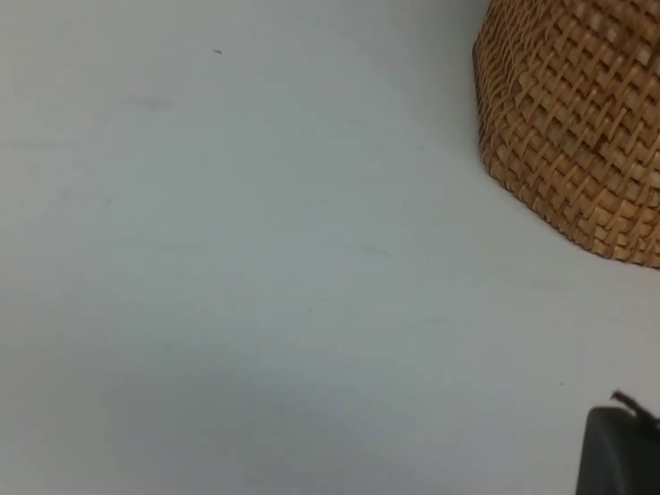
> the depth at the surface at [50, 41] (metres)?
0.316
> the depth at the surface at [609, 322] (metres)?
0.286
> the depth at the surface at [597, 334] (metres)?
0.280
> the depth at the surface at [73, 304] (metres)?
0.233
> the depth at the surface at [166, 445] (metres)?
0.210
